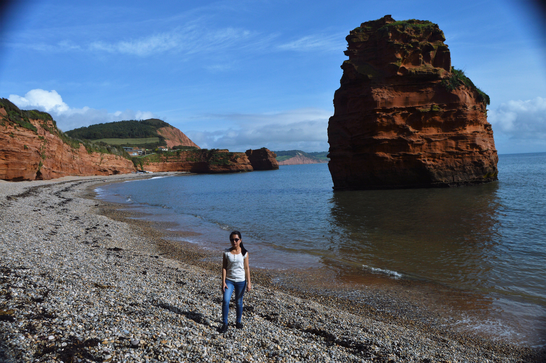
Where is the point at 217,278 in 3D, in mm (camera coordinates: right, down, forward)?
(-1786, 3085, 8984)

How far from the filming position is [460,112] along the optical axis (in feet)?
103

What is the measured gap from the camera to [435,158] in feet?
104

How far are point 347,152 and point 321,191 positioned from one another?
7.22 m

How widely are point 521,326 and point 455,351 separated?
2.43 metres

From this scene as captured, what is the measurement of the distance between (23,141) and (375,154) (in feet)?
141

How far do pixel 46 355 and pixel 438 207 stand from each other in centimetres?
2288

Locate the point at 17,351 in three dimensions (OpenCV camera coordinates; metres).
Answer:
(-3.38, 2.25, 3.72)

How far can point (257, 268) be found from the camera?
10.7 metres

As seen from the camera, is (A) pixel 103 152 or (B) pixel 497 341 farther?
(A) pixel 103 152

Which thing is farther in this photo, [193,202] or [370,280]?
[193,202]

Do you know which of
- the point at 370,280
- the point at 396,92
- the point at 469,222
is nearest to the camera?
the point at 370,280

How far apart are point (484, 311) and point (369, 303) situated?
2.79 metres

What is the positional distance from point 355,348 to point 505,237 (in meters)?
12.0

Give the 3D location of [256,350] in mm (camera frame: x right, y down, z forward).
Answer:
(-287, 2859, 4754)

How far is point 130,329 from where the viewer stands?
15.5ft

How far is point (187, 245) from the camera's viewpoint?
1391cm

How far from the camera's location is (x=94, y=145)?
7094cm

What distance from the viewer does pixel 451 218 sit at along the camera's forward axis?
681 inches

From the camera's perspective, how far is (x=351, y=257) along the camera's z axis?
1160cm

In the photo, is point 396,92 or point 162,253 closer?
point 162,253

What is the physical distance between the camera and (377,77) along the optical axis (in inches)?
1251

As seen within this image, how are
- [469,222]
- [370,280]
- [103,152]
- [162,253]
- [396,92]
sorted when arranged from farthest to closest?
[103,152] > [396,92] > [469,222] > [162,253] > [370,280]
